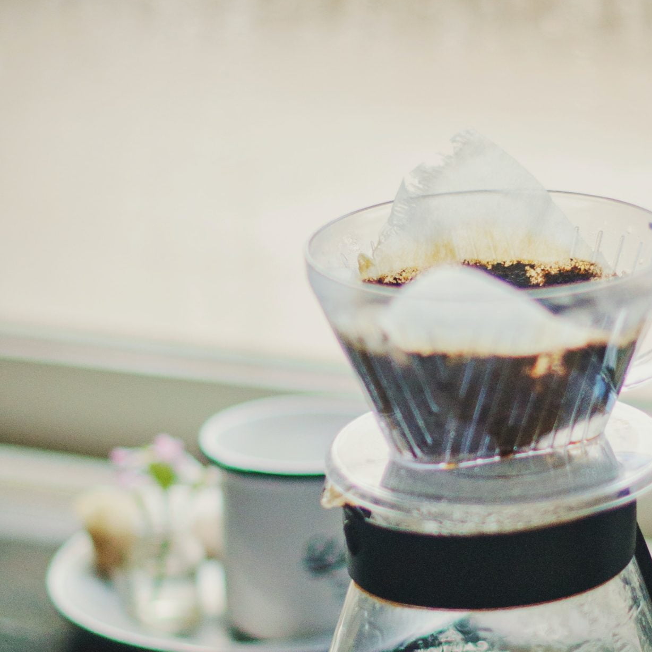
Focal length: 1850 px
Could you tell me how long the black rubber band on carafe at (488, 563) is in the real world, in centimetres?
Answer: roughly 8.9 cm
Given the white ceramic saucer at (125, 631) and the black rubber band on carafe at (488, 563), return the one closer to the camera.
Answer: the black rubber band on carafe
Which is nearest the camera out of the white enamel mug at (280, 515) and the white paper coffee filter at (472, 217)?
Answer: the white paper coffee filter
